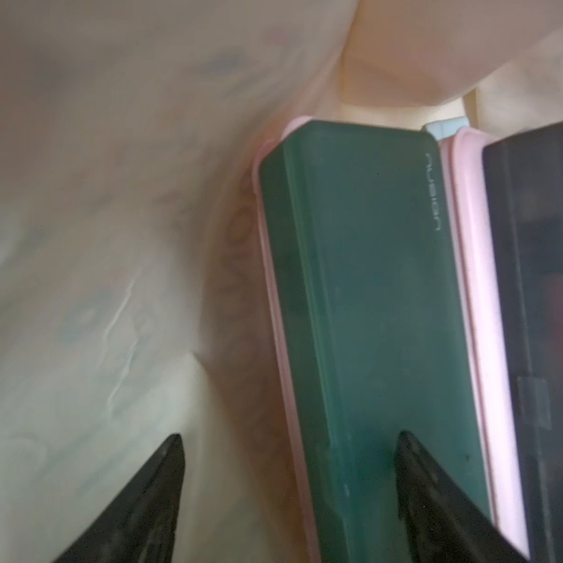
Does the ray from the fingers go within 3 centimeters of the green case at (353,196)?

No.

